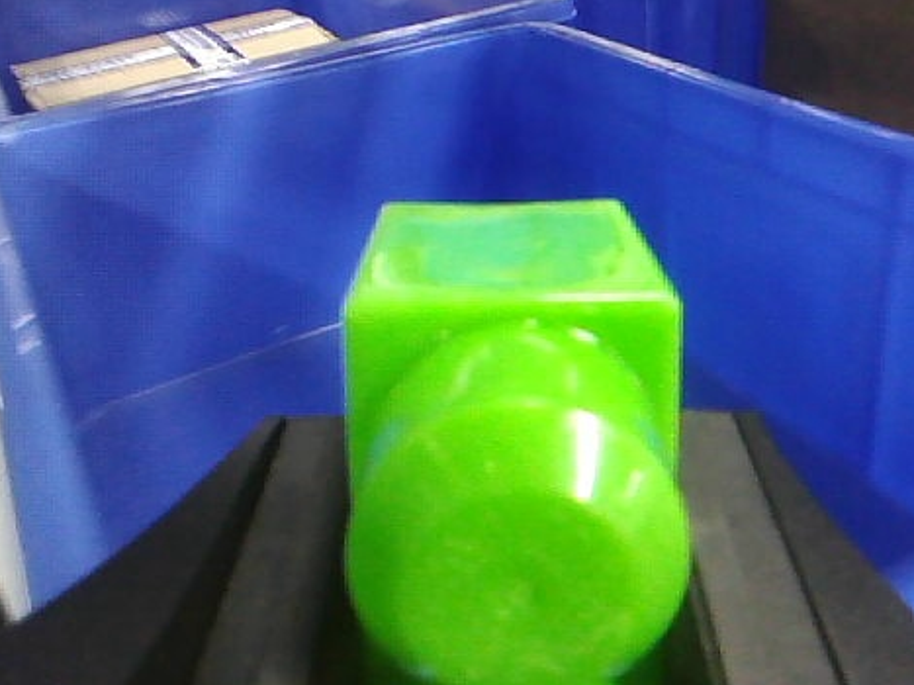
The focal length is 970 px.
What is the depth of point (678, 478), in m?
0.095
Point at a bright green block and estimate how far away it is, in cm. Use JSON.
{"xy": [517, 558], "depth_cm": 7.6}
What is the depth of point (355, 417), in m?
0.092
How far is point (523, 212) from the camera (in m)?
0.115
